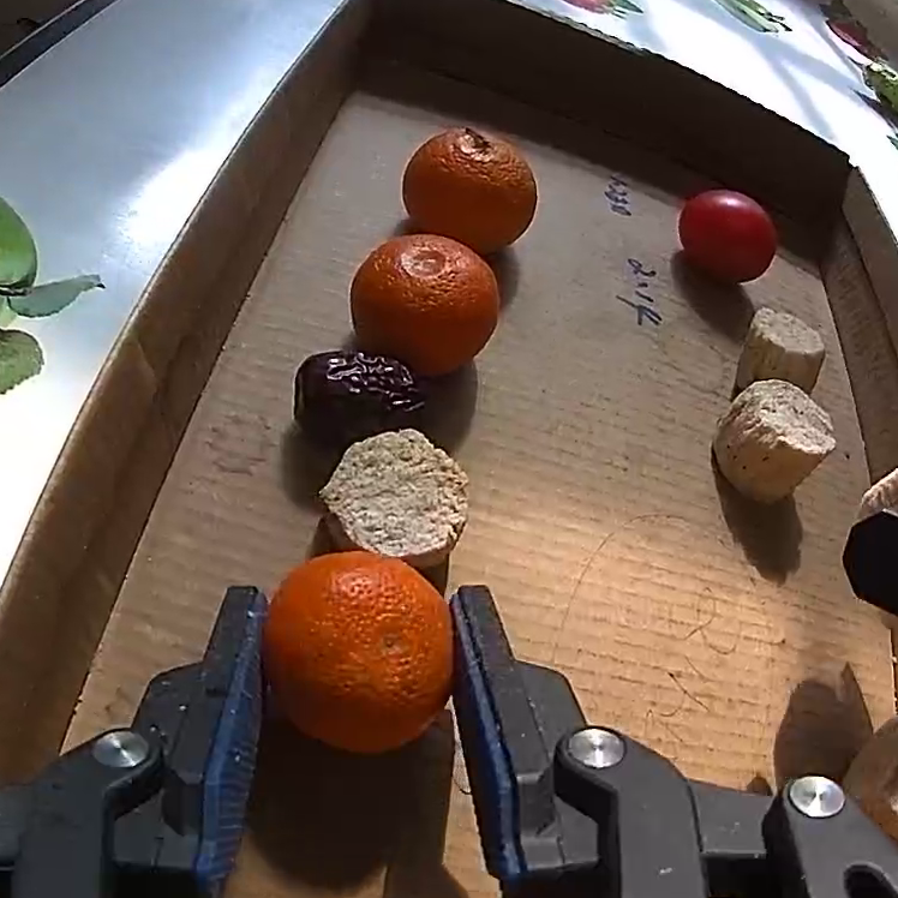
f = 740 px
How much jaw opening does the orange @ x=359, y=658 require in cm?
2.8 cm
Which of these is closer to the viewer: the red tomato or the orange @ x=359, y=658?
The orange
Quick check: how far is the red tomato @ x=725, y=235 from the orange @ x=359, y=658 in cm?
17.5 cm
